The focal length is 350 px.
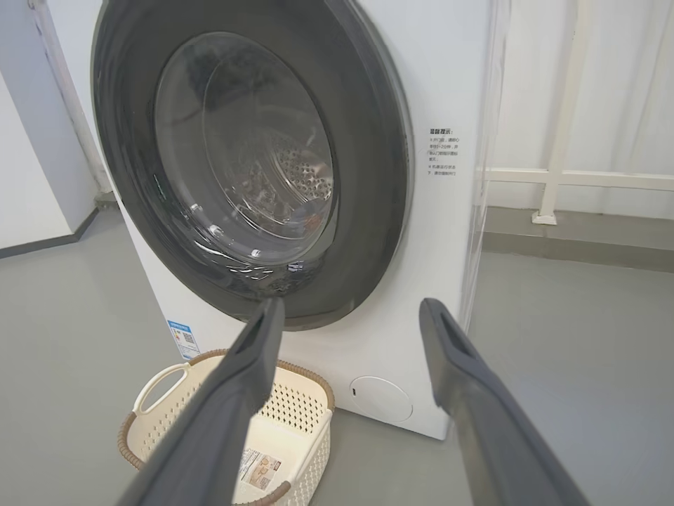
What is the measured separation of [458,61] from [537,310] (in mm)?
721

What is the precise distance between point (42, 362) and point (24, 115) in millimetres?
1061

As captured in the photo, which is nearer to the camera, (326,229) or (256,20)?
(256,20)

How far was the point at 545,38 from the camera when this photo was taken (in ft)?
2.949

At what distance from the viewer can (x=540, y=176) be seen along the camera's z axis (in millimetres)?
1014

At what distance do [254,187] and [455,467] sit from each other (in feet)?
1.679

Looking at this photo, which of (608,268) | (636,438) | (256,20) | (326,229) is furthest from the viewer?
(608,268)

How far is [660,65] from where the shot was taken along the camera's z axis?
2.737 feet

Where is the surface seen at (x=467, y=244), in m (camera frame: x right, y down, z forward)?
(0.141, -0.009, 0.375)

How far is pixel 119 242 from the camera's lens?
1450mm

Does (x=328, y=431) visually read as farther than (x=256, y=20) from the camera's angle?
Yes

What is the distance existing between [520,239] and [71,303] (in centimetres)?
137.1

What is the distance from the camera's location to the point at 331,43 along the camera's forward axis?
0.300 meters

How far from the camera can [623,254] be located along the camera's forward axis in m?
0.957

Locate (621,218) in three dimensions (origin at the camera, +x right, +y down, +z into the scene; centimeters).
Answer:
(90.7, -11.1, 107.6)

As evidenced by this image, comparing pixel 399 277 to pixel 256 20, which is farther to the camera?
pixel 399 277

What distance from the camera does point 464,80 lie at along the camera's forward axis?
30.3cm

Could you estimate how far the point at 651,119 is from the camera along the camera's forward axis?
900 mm

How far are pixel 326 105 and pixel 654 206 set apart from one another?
120.1 centimetres

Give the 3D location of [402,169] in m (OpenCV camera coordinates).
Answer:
(0.061, -0.078, 0.324)

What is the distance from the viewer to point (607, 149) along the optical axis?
0.972 metres

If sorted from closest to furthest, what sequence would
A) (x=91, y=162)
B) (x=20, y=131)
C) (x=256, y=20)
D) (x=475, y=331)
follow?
(x=256, y=20) < (x=475, y=331) < (x=20, y=131) < (x=91, y=162)

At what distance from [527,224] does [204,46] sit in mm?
1015
